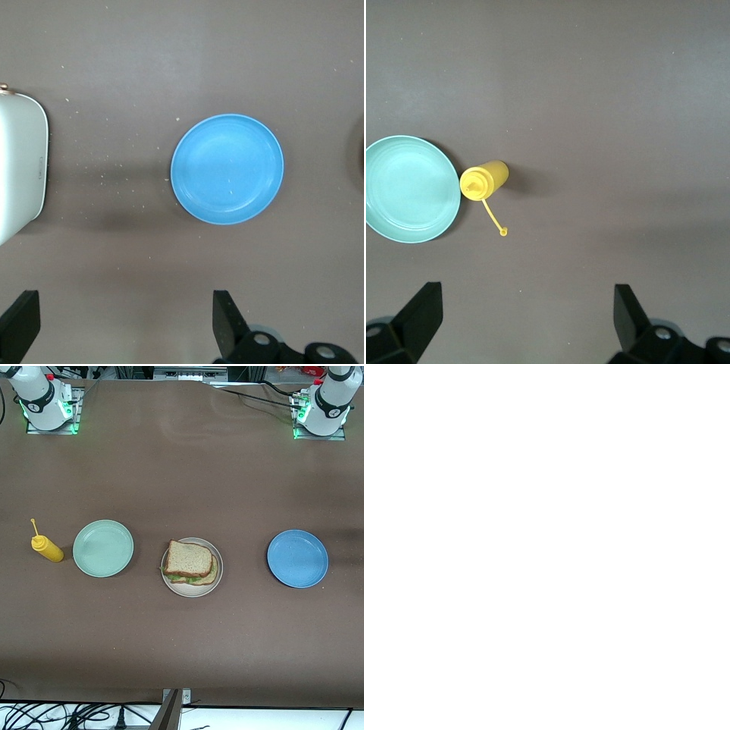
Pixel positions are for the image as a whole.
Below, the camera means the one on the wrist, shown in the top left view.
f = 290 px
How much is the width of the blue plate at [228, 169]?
0.200 m

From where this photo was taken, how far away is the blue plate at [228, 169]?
0.533 m

